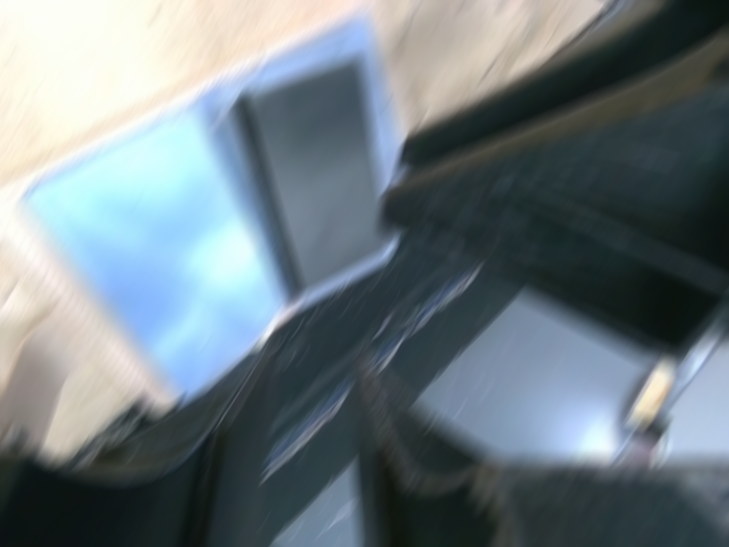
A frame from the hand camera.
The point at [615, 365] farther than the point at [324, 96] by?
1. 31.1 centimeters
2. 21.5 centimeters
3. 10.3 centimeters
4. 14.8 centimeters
1
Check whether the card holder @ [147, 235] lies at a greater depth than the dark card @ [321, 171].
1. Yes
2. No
2
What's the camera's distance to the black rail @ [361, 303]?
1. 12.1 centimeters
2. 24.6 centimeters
2
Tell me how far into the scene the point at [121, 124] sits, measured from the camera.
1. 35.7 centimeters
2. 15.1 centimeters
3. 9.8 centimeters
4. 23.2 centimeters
2
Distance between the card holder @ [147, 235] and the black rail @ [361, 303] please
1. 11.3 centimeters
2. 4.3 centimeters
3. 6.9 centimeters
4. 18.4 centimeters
1
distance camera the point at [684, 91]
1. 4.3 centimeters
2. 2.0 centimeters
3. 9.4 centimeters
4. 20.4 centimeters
3
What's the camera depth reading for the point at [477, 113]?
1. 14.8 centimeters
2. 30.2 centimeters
1
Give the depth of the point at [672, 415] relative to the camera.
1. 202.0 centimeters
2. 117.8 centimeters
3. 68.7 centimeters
3
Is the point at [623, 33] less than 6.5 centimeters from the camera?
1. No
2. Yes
1
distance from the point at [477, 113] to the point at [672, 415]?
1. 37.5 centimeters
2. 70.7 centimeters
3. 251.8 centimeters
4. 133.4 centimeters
2
